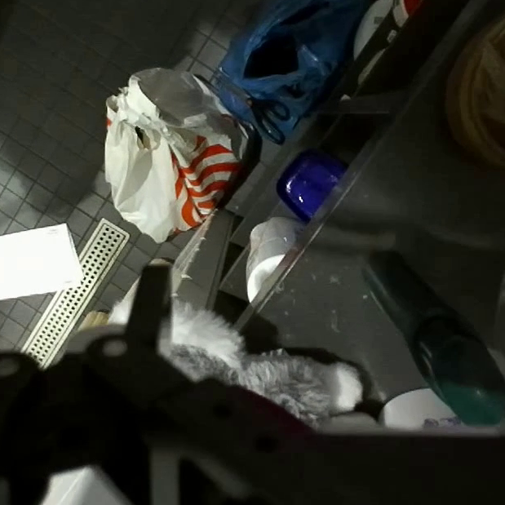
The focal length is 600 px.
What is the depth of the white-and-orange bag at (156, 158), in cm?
115.9
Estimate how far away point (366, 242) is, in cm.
35.3
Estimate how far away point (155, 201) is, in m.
1.181
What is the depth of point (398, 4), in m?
0.802
